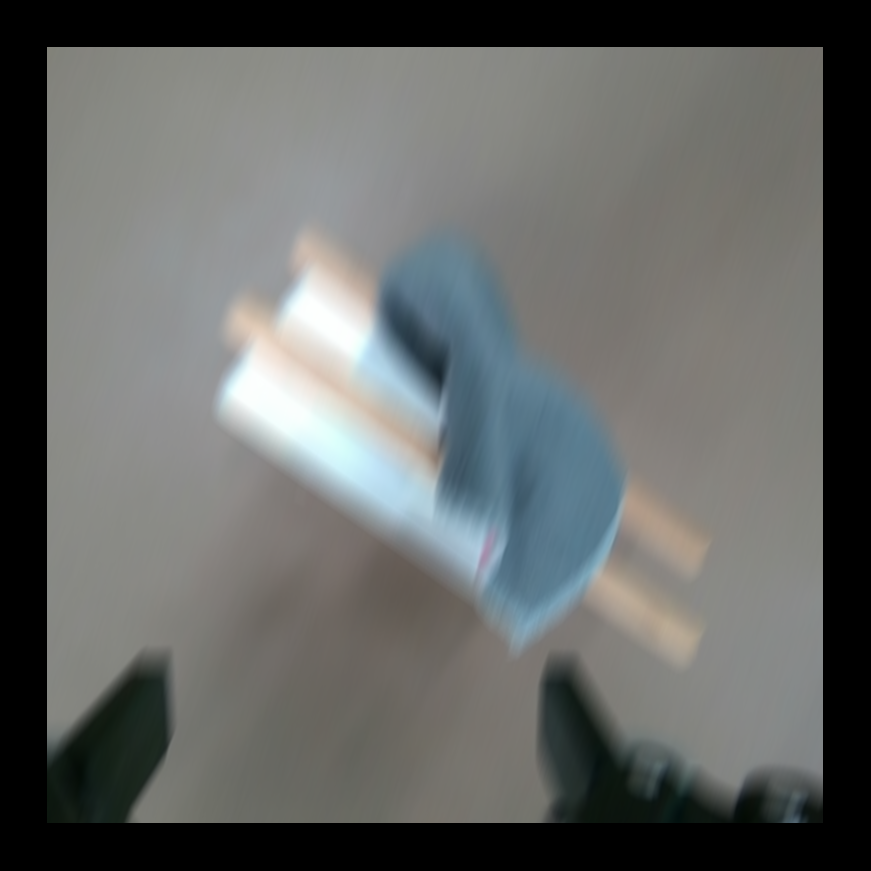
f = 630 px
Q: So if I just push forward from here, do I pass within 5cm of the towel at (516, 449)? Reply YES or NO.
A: NO
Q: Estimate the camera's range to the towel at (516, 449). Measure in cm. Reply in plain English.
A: The camera is 20.6cm from the towel at (516, 449).
